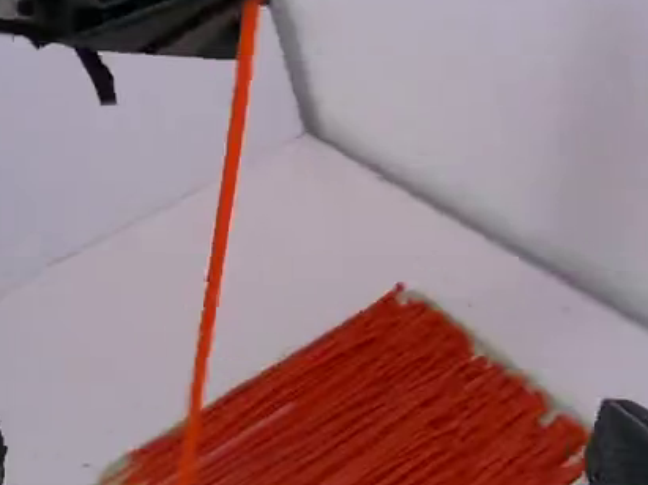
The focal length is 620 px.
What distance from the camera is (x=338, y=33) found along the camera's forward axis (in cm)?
82.7

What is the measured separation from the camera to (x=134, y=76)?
827mm

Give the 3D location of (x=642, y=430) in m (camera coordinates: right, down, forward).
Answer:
(0.042, 0.025, 0.085)

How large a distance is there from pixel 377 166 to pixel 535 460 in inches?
20.32

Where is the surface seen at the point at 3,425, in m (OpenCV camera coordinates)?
(-0.343, 0.197, 0.651)

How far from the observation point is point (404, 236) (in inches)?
29.93

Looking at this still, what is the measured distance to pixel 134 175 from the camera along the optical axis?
2.920 ft

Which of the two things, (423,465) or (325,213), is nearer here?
(423,465)

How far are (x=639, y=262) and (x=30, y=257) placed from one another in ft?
2.481

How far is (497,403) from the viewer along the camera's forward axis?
1.775 feet

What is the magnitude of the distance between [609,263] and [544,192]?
9.2cm

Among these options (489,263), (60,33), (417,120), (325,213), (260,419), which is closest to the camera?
(60,33)

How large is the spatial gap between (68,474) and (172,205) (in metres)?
0.448

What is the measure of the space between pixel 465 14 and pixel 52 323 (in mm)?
608

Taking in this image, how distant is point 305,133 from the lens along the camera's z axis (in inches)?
40.18

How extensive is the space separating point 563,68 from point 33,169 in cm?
65.9

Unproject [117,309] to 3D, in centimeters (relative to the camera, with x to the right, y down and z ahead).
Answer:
(-25.9, 8.4, 76.6)

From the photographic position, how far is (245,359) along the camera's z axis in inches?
25.73

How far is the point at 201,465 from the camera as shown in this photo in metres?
0.560

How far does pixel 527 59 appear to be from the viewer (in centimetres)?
57.1

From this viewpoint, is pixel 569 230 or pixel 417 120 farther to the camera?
pixel 417 120

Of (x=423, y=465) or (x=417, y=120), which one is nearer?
(x=423, y=465)

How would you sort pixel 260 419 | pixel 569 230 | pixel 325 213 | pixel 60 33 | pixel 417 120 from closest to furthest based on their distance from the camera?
pixel 60 33 < pixel 260 419 < pixel 569 230 < pixel 417 120 < pixel 325 213
